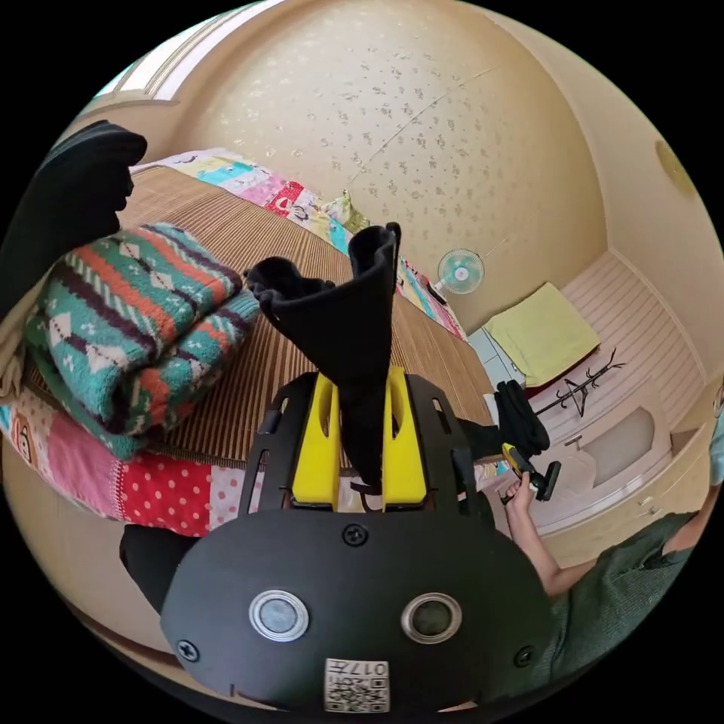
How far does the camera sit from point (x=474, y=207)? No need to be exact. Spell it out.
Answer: one hundred fifty-eight centimetres
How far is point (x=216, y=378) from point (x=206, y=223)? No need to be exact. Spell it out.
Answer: sixty centimetres
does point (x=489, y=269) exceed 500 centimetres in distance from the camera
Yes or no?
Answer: no
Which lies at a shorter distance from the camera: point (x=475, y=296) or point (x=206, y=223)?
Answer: point (x=206, y=223)
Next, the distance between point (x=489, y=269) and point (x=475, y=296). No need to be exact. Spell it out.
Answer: forty-one centimetres
